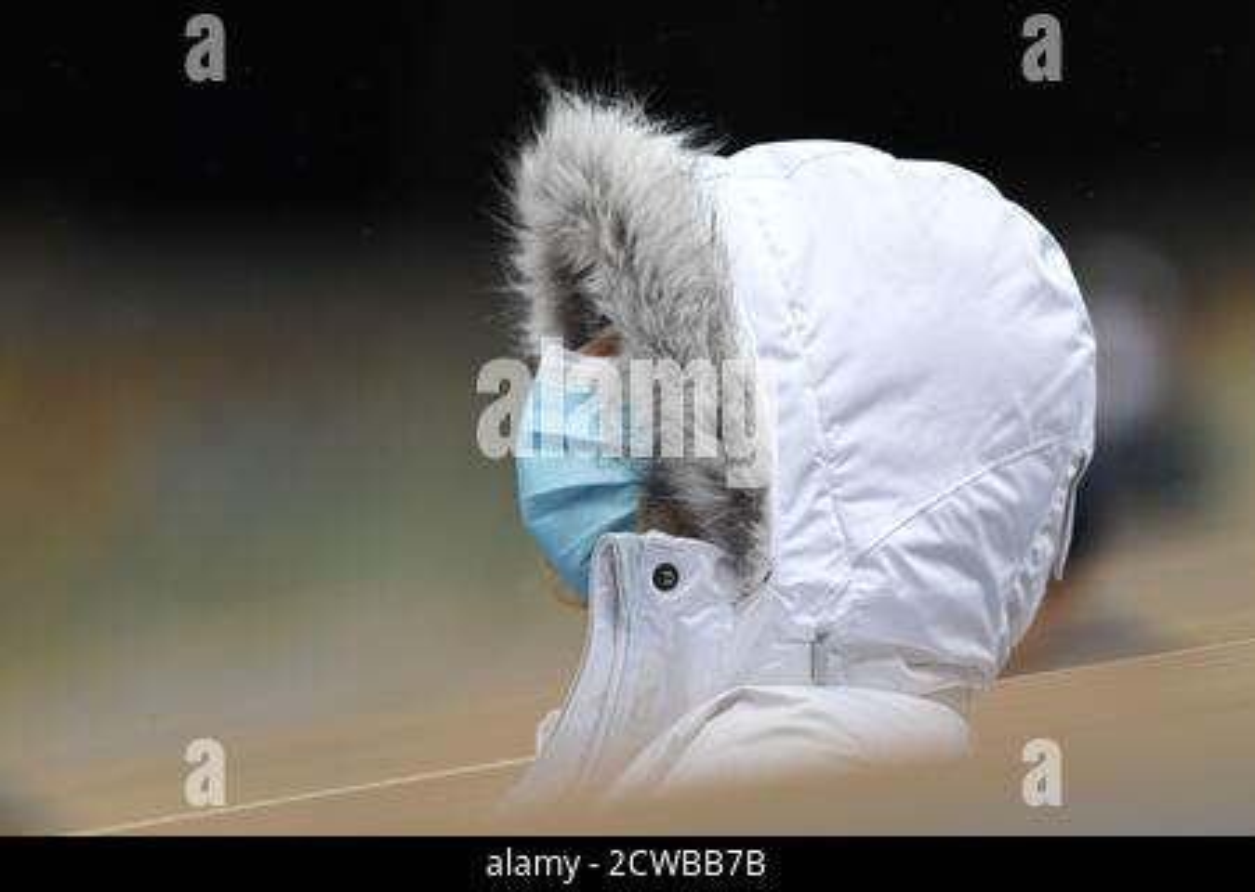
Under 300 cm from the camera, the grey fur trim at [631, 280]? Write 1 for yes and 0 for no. 1
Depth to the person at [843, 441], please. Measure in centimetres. From where the picture was taken, the person at [843, 441] is about 135.6 cm away.
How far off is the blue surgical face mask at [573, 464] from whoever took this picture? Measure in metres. The blue surgical face mask at [573, 464] is at a depth of 1.448 m.
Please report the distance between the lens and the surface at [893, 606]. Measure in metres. In camera coordinates, the surface at [893, 606] has a depth of 1.361 m.
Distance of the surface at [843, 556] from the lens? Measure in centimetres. The depth of the surface at [843, 556] is 135.4 cm.
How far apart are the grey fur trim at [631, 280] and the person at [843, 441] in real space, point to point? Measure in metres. The person at [843, 441] lies at a distance from the grey fur trim at [631, 280] of about 0.143 m.
